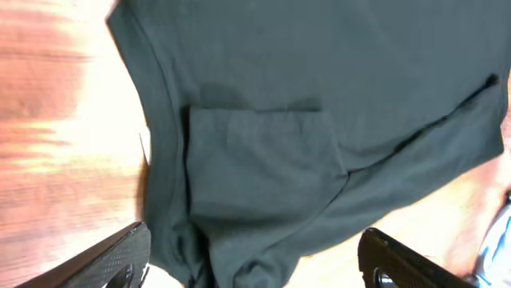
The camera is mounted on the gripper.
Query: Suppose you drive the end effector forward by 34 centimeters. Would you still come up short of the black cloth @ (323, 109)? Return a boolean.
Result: False
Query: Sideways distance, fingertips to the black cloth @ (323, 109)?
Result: Right: 7.0 centimeters
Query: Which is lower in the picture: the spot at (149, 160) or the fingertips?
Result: The fingertips
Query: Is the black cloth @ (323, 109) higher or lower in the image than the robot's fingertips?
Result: Higher
